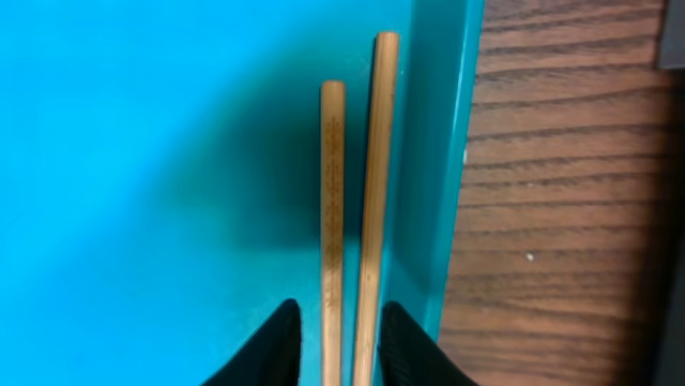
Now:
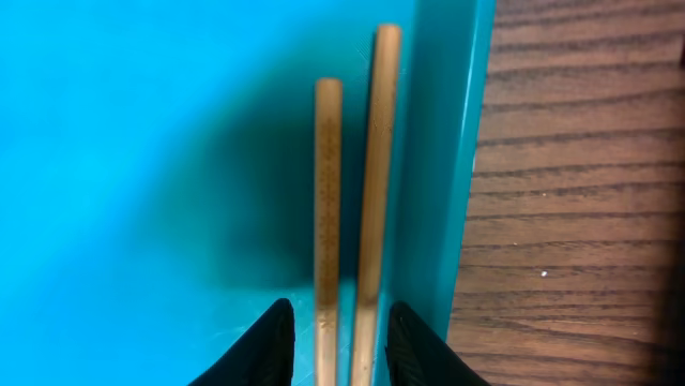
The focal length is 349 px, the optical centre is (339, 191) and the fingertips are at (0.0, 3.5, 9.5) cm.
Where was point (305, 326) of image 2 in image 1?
[313, 304]
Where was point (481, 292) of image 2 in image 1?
[473, 274]
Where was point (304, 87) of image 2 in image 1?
[307, 86]
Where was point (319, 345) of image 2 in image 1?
[325, 323]
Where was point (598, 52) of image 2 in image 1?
[578, 54]
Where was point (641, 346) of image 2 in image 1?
[618, 322]
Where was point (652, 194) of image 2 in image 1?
[627, 184]
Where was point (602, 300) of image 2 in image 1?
[582, 281]
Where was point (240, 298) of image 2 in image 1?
[253, 279]
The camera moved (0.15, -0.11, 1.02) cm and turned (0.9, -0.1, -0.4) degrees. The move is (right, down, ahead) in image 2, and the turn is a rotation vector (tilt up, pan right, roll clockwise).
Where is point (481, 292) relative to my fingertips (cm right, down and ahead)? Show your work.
Match in image 1: (473, 274)
Lens distortion: small
With the camera's turn undone = (473, 274) rotated by (-0.9, 0.1, 0.4) degrees = (474, 281)
Parallax in y = 281 - 292 = -11 px
Pixels from centre = 281 - 191 = 90 px
Depth = (focal length · move down - pixels from centre · move ahead) / parallax = (349 · (-0.11) - 90 · 1.02) / (-11) = (-38.39 - 91.8) / (-11) = -130.19 / (-11) = 11.8 cm
Right of the camera = (x - centre x) · depth / focal length = (481 - 339) · 11.8 / 349 = 4.8 cm
Down from the camera = (y - centre y) · depth / focal length = (292 - 191) · 11.8 / 349 = 3.4 cm
From the fingertips = (right, down, depth) - fingertips = (4.8, 3.4, 11.8) - (0.0, 3.5, 9.5) = (4.8, -0.1, 2.3) cm
Would the fingertips close on that exact spot? no
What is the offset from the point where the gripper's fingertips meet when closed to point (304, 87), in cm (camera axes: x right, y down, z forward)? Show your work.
Match in image 1: (307, 86)
Lens distortion: small
With the camera's turn undone = (307, 86) rotated by (-0.9, 0.1, 0.4) degrees = (308, 92)
Parallax in y = 92 - 87 = 5 px, too small to triangulate
Estimated depth ≈ 10.2 cm
Right of the camera = (x - centre x) · depth / focal length = (304 - 339) · 10.2 / 349 = -1.0 cm
Down from the camera = (y - centre y) · depth / focal length = (87 - 191) · 10.2 / 349 = -3.0 cm
From the fingertips = (right, down, depth) - fingertips = (-1.0, -3.0, 10.2) - (0.0, 3.5, 9.5) = (-1.0, -6.5, 0.7) cm
Would the fingertips close on that exact spot? no
